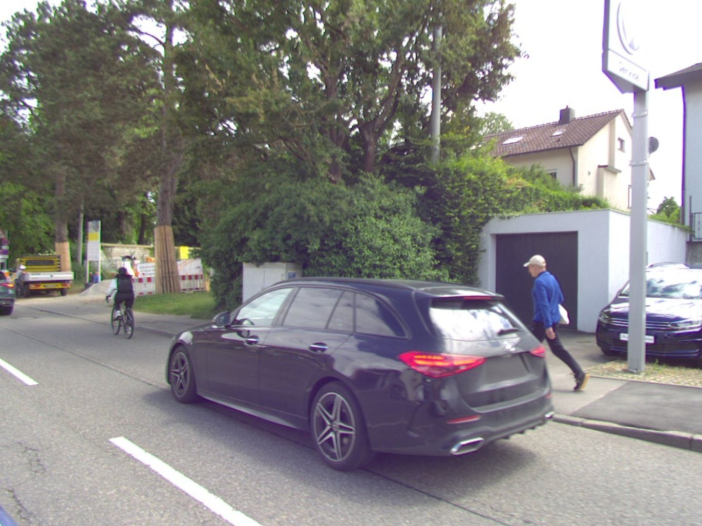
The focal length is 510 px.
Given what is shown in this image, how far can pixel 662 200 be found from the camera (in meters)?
52.4

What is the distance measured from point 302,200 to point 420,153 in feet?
16.2

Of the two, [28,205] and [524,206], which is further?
[28,205]

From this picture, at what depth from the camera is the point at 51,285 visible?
1192 inches

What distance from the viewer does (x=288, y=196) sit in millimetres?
11861

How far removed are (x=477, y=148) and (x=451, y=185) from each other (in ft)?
8.86

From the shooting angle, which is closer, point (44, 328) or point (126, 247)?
point (44, 328)

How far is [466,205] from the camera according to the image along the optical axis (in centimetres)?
1361

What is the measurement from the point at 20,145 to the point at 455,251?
2822cm

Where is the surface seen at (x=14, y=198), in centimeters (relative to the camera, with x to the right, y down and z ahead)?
(-2414, -452, 3908)

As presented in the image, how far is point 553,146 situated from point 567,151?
818mm

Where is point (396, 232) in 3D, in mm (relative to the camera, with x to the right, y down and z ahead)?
(1096, -701, 12021)

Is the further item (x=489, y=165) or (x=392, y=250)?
(x=489, y=165)

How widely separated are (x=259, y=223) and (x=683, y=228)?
13.0 m

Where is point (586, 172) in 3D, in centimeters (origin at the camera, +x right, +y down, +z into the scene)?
(1211, -456, 2530)

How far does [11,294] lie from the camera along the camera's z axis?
60.1 ft

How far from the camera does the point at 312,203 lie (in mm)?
11300

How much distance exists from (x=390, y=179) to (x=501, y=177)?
320 centimetres

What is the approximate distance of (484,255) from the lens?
14.0m

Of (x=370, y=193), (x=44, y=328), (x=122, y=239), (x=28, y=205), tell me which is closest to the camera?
(x=370, y=193)

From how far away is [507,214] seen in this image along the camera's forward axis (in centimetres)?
1339

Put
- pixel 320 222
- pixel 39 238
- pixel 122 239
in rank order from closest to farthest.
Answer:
1. pixel 320 222
2. pixel 39 238
3. pixel 122 239

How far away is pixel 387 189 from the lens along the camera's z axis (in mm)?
12727
